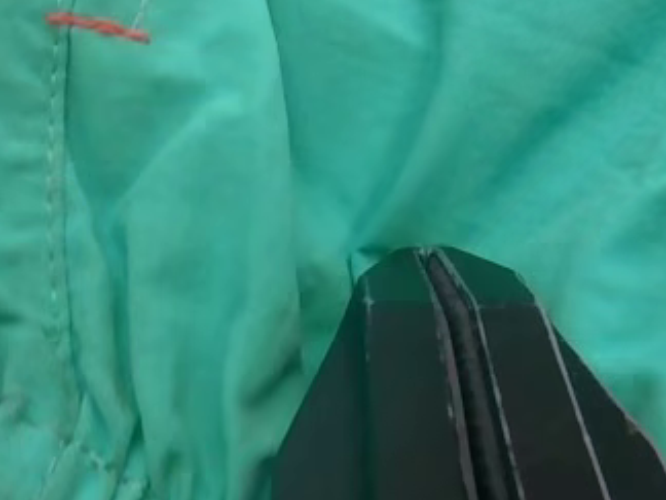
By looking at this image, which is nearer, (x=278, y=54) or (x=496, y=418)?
(x=496, y=418)

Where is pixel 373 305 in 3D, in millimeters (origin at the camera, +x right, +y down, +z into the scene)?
(4, 5, 74)

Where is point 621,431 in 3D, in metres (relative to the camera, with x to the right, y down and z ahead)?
(0.023, 0.015, 0.066)

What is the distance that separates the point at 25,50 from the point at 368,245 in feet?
0.148

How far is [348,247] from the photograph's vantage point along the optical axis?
0.311 feet

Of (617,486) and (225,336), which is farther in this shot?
(225,336)

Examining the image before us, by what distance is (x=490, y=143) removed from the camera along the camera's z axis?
0.095 metres

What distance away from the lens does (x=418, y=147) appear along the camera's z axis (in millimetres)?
95

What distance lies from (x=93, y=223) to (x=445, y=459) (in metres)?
0.049

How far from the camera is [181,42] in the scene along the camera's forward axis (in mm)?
92

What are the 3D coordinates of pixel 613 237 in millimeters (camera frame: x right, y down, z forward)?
(32, -1, 93)

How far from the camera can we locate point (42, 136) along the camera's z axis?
9.0 centimetres

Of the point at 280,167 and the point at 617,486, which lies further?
the point at 280,167

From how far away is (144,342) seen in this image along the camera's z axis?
0.086 meters

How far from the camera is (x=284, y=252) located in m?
0.091

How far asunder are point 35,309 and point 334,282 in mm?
33

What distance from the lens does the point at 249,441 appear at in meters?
0.083

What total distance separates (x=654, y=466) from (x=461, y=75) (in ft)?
0.161

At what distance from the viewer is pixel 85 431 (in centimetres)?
8.4
